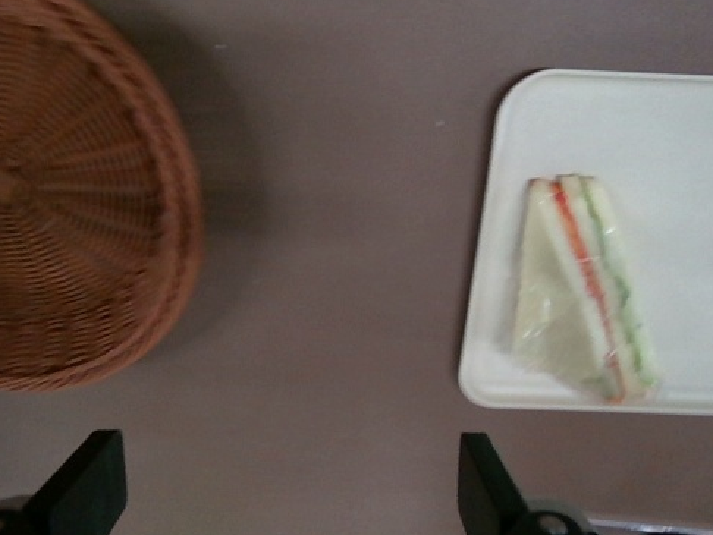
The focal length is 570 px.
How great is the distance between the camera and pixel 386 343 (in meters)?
0.46

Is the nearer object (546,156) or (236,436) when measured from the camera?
(546,156)

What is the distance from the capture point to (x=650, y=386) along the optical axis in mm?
363

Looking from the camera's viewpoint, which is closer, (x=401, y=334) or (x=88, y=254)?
(x=88, y=254)

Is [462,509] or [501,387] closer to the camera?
[462,509]

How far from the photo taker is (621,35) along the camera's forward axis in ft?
1.17

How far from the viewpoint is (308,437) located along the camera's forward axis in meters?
0.50

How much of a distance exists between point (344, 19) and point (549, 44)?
13.0 centimetres

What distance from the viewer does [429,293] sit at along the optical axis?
0.44 m

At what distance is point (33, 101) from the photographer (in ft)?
1.15

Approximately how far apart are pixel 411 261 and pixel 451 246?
0.03 meters

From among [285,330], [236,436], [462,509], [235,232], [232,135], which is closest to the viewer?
[462,509]

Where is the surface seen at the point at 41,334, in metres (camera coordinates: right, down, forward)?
(-0.237, 0.051, 0.420)

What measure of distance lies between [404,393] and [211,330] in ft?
0.55

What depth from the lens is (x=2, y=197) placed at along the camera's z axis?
0.38m

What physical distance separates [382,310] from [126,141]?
0.721 feet

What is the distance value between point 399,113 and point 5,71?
0.820 ft

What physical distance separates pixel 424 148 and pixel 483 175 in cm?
4.5

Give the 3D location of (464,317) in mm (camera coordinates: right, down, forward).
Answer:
(84, 39, 447)

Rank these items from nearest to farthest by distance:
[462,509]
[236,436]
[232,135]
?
[462,509], [232,135], [236,436]

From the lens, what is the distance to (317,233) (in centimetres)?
41.4

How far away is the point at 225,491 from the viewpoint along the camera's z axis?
0.53 m

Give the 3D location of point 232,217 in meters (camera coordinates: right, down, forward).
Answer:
(-0.089, -0.036, 0.407)
